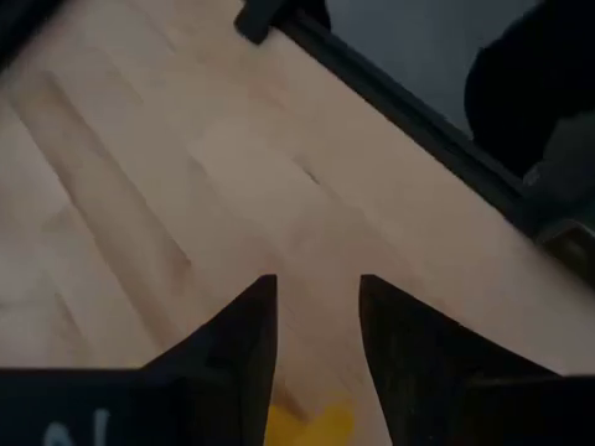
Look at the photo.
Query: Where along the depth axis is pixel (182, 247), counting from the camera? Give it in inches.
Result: About 10.2 inches.
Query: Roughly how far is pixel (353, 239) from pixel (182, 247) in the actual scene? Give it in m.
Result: About 0.111 meters.
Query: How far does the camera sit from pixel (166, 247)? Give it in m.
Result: About 0.263 meters.
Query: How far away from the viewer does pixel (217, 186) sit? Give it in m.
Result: About 0.262 meters.
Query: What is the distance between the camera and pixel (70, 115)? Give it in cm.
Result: About 31.6 centimeters.
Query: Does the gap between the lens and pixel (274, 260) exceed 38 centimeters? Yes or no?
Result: No.
